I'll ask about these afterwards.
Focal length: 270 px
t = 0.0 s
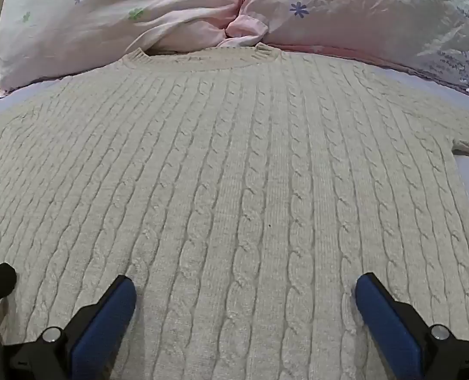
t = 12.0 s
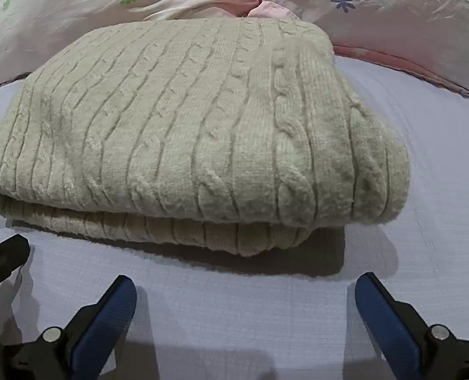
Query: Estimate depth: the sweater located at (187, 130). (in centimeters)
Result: 9.5 cm.
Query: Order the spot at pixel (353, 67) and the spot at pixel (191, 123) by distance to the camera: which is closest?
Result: The spot at pixel (191, 123).
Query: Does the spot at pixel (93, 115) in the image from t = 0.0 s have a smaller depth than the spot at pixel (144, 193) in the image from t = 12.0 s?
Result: No.
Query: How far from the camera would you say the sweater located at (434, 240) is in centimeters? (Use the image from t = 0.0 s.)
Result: 12.0 cm.
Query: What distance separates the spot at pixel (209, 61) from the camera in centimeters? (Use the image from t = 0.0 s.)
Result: 30.2 cm.
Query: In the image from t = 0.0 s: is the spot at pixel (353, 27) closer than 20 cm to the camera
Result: No.
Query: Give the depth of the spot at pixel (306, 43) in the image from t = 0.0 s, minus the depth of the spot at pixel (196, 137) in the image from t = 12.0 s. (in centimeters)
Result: 24.8 cm.
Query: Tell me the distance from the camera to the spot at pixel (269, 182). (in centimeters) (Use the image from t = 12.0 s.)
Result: 8.3 cm.
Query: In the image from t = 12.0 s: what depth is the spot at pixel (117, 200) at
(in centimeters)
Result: 9.8 cm.
